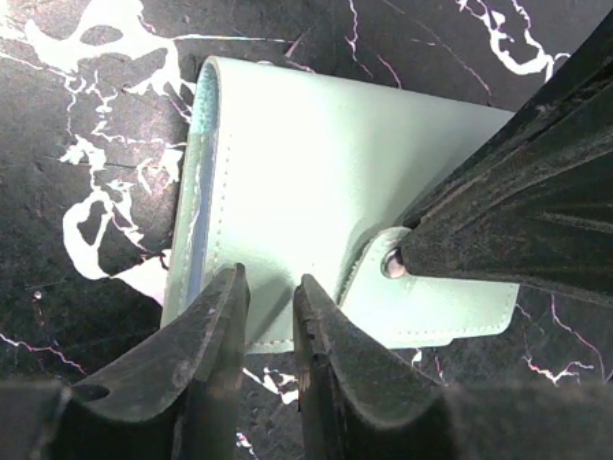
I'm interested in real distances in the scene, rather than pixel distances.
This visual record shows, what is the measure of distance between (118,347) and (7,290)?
0.032 meters

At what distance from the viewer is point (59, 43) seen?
133 mm

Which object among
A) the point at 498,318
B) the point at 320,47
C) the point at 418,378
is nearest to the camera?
the point at 418,378

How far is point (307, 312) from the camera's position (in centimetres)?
11.7

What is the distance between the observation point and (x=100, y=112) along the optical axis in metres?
0.140

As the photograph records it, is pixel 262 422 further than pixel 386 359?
Yes

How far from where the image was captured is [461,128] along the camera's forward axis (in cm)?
17.4

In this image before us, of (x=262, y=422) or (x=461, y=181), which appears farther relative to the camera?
(x=262, y=422)

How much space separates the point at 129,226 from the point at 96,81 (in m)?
0.037

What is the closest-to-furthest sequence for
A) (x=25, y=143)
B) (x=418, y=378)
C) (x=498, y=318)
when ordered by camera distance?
(x=418, y=378) → (x=25, y=143) → (x=498, y=318)

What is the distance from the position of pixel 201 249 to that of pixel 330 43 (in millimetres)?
70

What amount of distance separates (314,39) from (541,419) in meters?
0.146

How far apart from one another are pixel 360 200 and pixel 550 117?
0.054 meters

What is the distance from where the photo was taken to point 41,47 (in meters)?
0.131

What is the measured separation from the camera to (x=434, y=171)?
0.170 meters

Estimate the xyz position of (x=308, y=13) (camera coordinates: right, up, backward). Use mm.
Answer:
(0, 60, -163)

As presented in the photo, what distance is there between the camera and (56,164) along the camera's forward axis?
0.452ft

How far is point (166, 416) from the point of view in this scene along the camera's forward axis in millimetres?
65

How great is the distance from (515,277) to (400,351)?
66 mm

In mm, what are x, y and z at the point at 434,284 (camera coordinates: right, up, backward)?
(37, -16, -176)

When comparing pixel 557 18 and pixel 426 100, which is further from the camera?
pixel 557 18

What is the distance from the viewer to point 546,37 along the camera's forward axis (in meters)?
0.209

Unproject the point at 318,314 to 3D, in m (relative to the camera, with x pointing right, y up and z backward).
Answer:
(0.002, -0.016, -0.113)
